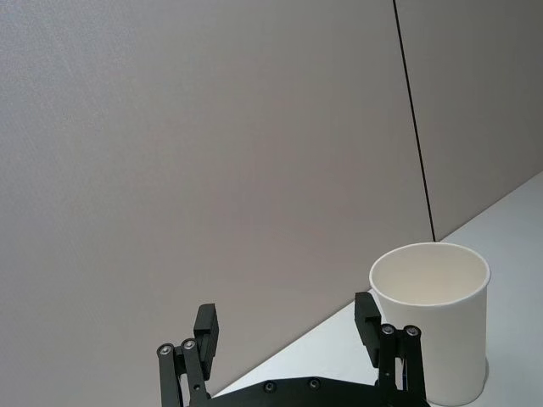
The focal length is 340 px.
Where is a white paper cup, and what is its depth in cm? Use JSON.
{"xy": [428, 286], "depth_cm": 29.3}
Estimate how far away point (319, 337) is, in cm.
37.5
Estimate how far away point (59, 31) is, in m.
0.257
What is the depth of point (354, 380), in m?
0.310
